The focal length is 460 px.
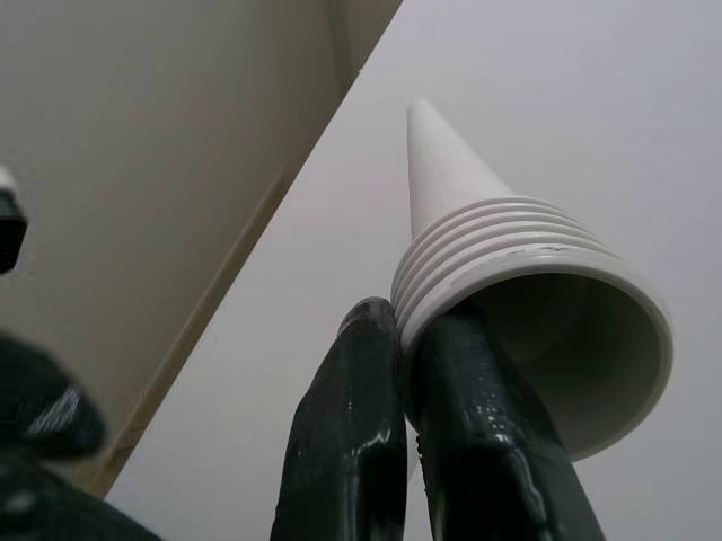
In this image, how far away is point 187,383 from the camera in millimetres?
643

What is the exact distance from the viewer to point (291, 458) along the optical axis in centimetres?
6.2

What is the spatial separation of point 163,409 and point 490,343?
667mm

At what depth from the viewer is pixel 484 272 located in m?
0.07

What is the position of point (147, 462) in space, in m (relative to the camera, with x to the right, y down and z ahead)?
(-0.287, 0.264, 0.604)

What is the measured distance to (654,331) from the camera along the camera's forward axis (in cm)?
7.7

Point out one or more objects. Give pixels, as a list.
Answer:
- threaded leg (513,293)

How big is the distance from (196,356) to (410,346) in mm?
643

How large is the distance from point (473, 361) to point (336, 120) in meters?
0.68

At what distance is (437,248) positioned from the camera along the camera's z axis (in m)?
0.09

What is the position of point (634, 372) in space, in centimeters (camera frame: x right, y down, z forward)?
(5.1, 2.0, 8.4)

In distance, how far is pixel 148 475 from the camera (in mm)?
597

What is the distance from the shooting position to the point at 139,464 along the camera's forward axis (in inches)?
23.77

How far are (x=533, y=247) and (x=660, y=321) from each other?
2.4cm

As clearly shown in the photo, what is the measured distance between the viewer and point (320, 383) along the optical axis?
6.6cm
